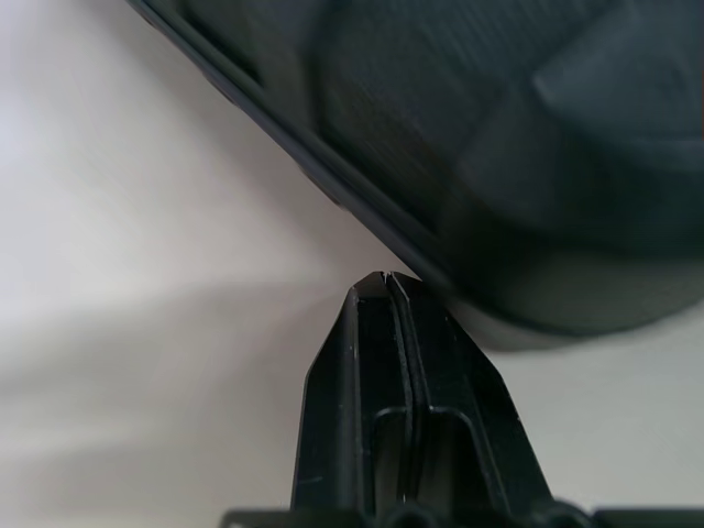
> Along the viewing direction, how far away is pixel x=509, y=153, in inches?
3 in
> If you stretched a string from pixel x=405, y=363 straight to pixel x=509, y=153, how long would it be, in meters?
0.04 m
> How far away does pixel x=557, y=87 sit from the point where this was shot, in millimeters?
61 mm
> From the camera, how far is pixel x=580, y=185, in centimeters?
7 cm
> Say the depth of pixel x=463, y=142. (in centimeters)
7 cm
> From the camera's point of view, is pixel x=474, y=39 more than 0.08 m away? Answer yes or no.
No
